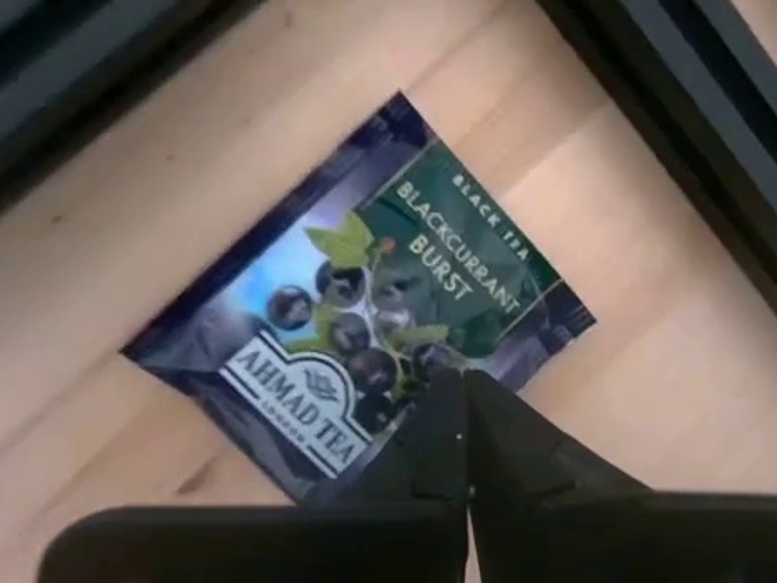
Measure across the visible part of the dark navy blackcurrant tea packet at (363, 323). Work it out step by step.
True span ≈ 7.3 cm
Opposite edges: (233, 438), (496, 207)
Span in pixels = √((496 - 233)² + (438 - 207)²) = 350 px
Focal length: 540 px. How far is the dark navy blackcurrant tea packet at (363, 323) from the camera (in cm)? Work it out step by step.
Distance from the camera = focal length × true span / span in pixels = 540 × 7.3 / 350 = 11.3 cm
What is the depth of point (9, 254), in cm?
10.3
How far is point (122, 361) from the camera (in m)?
0.11
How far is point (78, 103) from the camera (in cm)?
9.7
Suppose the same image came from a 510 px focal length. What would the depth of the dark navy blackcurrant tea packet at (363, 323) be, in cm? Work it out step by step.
Distance from the camera = focal length × true span / span in pixels = 510 × 7.3 / 350 = 10.6 cm
